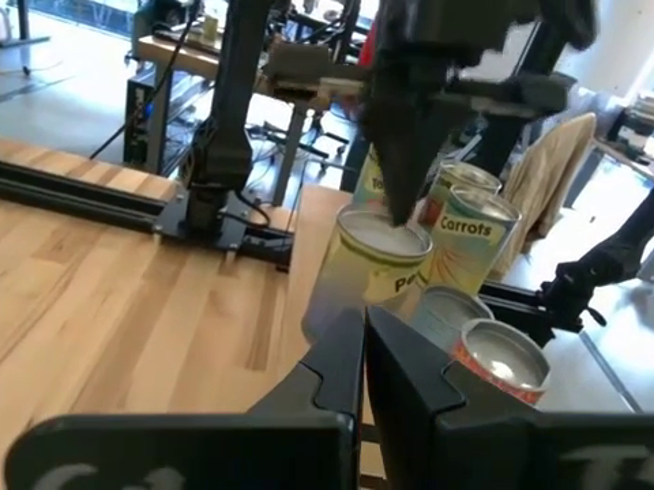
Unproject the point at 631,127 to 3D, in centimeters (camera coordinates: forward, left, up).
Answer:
(372.9, -256.6, 99.3)

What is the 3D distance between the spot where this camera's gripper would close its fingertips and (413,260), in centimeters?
18.6

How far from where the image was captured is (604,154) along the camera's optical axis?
3739mm

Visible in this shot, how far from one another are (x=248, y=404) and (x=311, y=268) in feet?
0.516

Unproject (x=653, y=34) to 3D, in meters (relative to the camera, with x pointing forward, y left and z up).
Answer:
(3.801, -2.797, 1.804)

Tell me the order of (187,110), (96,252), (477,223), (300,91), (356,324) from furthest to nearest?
(187,110) → (96,252) → (477,223) → (300,91) → (356,324)

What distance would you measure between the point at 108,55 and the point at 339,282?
16.289 ft

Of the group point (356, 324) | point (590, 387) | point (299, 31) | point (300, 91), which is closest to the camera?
point (356, 324)

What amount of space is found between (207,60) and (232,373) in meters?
1.550

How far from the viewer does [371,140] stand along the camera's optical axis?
0.281 m

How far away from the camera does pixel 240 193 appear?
2.273ft

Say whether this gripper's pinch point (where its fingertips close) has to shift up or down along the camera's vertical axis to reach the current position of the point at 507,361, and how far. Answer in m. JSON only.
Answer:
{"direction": "down", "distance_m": 0.058}

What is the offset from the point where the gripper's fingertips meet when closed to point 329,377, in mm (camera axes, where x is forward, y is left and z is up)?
(-40, 9, -1)

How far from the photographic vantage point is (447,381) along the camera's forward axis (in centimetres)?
6.8

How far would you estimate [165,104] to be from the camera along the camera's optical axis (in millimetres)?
1899

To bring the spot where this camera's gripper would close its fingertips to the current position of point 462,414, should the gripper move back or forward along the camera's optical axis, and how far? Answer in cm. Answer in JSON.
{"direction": "back", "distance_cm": 5.2}

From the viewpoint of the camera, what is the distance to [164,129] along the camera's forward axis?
1.993 m

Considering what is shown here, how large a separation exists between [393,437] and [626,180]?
451.1 cm

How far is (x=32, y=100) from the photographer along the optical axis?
2.950 meters

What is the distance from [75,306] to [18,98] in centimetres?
318.1

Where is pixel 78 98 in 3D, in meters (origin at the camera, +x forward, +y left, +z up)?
(3.206, 1.825, 1.074)

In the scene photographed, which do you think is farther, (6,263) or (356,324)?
(6,263)

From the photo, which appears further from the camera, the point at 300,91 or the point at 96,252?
the point at 96,252

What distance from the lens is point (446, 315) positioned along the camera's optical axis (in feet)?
1.213

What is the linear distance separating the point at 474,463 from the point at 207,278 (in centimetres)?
57.8

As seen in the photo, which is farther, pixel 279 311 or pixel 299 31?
pixel 299 31

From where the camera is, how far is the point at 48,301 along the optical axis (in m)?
0.481
